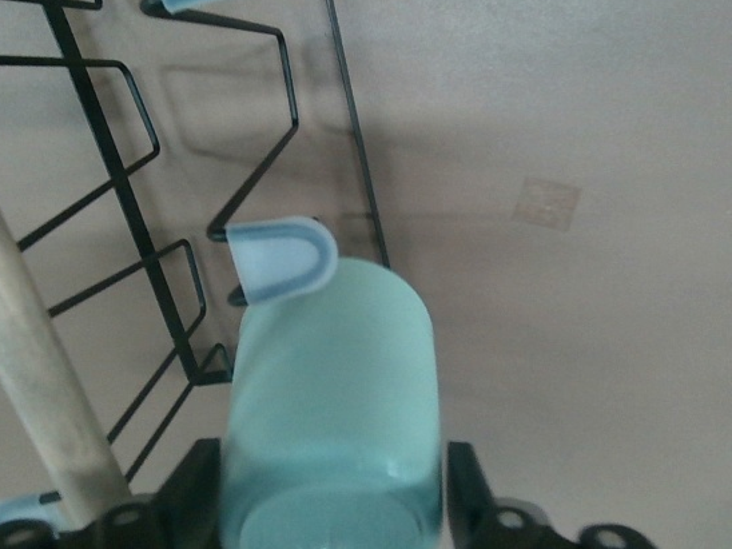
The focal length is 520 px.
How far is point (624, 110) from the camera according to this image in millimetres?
242

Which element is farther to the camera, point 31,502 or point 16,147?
point 16,147

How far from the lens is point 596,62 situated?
23.5 centimetres

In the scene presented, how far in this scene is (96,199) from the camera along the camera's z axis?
0.923ft

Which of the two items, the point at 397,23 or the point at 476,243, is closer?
the point at 397,23

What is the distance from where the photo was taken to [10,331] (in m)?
0.12

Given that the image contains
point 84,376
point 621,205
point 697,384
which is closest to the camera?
point 621,205

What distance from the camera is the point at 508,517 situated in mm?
111

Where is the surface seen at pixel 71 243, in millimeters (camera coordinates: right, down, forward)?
(-167, -17, 293)

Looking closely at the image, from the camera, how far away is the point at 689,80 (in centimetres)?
23.4

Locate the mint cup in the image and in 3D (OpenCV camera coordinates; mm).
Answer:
[329,422], at (-9, 36, 127)

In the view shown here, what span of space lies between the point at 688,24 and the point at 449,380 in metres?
0.21

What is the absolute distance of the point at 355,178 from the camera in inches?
10.43

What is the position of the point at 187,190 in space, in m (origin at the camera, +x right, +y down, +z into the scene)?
(-0.094, -0.045, 0.275)

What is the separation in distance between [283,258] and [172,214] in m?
0.17

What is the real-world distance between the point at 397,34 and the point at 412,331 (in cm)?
14.8

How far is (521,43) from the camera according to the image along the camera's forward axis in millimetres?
235

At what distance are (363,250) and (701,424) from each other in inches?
8.89
